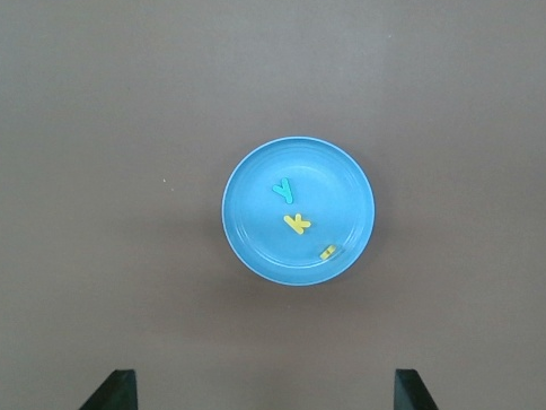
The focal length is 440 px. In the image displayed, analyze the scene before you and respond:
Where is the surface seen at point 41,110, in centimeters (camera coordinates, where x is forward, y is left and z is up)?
(58.3, 30.1, 12.3)

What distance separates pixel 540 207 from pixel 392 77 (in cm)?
26.9

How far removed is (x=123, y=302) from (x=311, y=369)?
0.288 meters

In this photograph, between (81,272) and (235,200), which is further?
(81,272)

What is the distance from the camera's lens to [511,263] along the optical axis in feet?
1.929

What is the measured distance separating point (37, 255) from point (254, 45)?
41.3 centimetres

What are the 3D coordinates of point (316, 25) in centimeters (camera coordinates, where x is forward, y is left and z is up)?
(54.5, -5.4, 22.3)

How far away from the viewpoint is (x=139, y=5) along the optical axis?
0.552 m

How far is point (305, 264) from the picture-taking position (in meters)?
0.594

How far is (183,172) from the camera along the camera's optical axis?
1.932ft

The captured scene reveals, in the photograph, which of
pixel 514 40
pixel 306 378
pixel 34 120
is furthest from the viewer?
pixel 306 378

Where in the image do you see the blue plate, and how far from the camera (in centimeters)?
(257, 249), 59.4 centimeters

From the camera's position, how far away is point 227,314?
2.044 ft

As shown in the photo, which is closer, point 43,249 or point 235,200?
point 235,200

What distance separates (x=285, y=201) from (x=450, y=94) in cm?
25.3

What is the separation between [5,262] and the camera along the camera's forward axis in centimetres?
62.5

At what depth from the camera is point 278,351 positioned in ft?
2.066

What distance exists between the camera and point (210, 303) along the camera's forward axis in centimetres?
62.1
